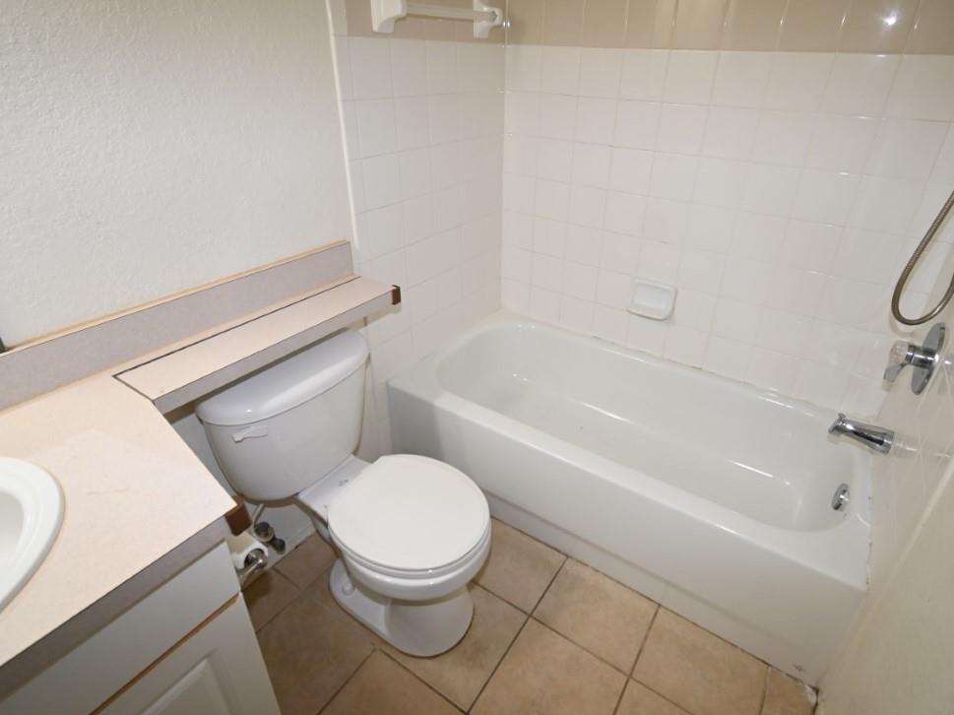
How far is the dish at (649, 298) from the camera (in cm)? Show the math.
Endpoints: (630, 297), (675, 305)
True size ≈ 18.0 cm
Apparent size = sqrt((675 - 630)^2 + (305 - 297)^2) = 46 px
Focal length ≈ 490 px
Depth = focal length * true size / apparent size = 490 * 18.0 / 46 = 191.7 cm
